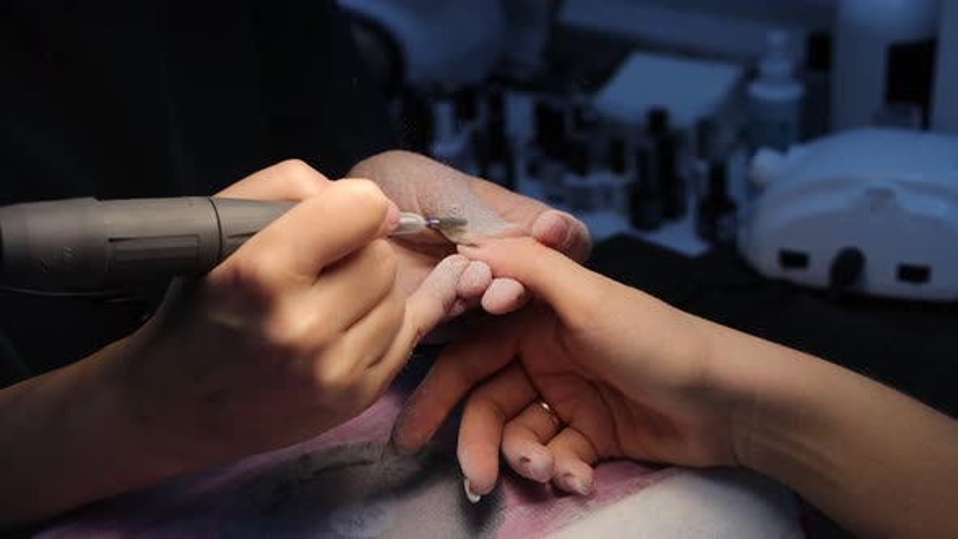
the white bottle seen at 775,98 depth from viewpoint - 4.6 feet
